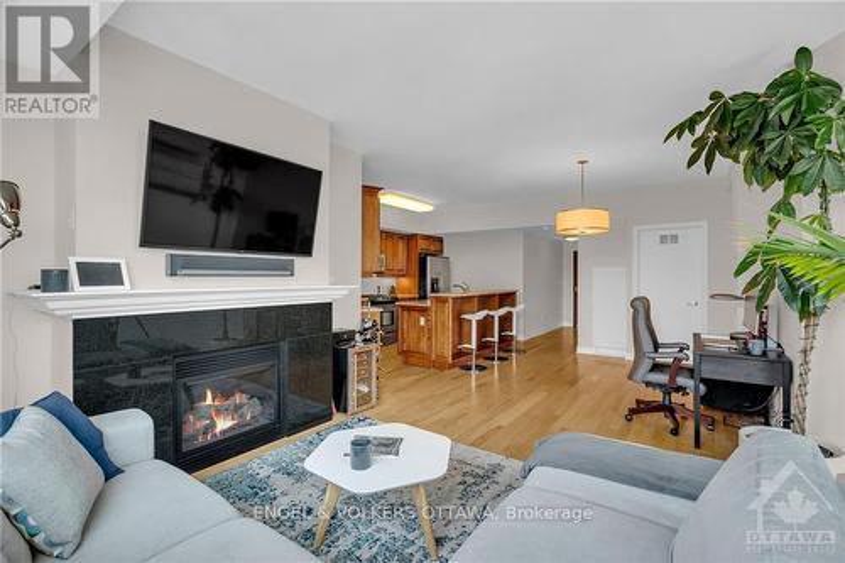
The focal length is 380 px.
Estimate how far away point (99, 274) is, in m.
2.025
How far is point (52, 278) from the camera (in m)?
1.822
